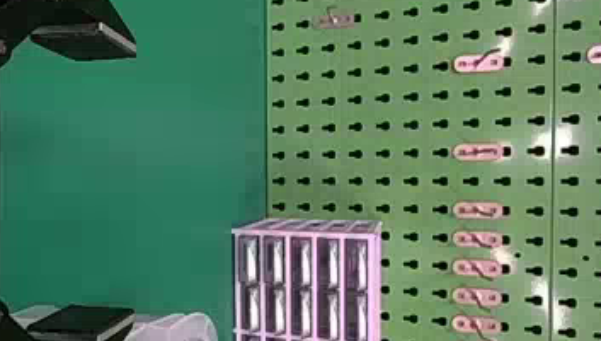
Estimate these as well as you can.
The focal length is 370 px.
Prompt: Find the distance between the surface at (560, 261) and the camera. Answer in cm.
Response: 59.1 cm.

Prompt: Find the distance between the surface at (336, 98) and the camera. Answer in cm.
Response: 69.2 cm.

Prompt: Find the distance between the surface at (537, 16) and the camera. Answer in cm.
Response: 60.0 cm.

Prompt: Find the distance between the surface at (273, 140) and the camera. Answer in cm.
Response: 72.8 cm.

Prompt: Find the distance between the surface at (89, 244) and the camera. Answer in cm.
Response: 32.7 cm.

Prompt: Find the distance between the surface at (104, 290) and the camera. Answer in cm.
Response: 34.3 cm.

